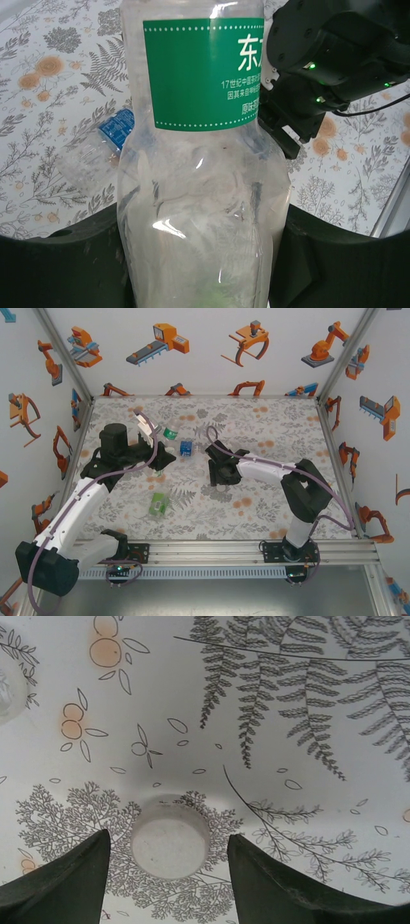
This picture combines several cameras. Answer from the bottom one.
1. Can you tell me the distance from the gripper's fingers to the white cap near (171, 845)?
It measures 0.7 cm.
